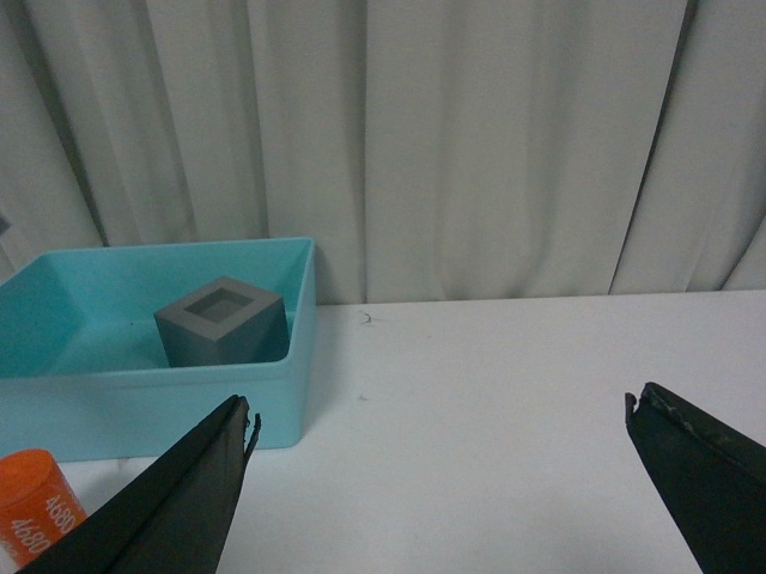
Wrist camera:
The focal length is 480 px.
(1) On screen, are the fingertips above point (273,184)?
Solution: No.
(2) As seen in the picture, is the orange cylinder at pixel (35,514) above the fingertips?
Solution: No.
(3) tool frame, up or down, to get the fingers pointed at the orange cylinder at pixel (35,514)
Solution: Move down.
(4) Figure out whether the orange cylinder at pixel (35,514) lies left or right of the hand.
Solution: Should be left.
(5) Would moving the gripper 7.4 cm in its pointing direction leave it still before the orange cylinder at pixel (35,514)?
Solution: yes
